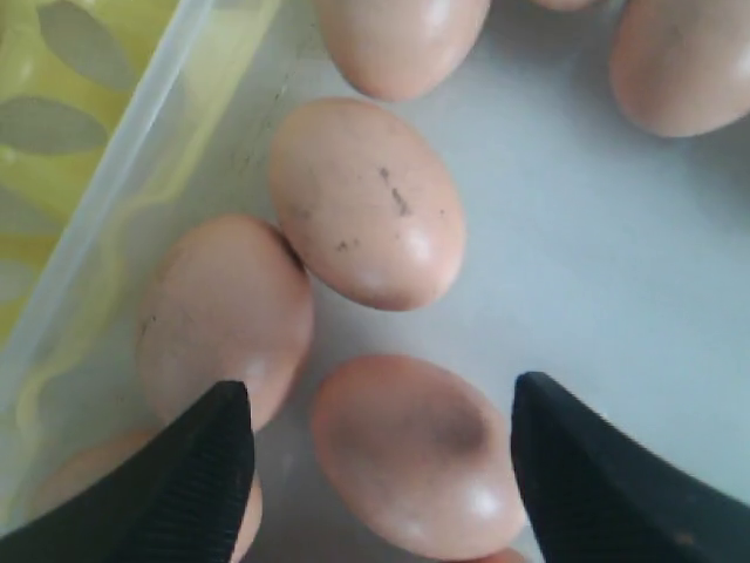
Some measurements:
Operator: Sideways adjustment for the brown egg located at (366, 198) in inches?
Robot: left by 0.1 inches
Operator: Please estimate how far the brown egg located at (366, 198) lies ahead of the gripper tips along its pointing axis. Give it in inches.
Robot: 1.0 inches
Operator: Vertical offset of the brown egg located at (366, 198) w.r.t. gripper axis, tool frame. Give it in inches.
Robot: up by 1.6 inches
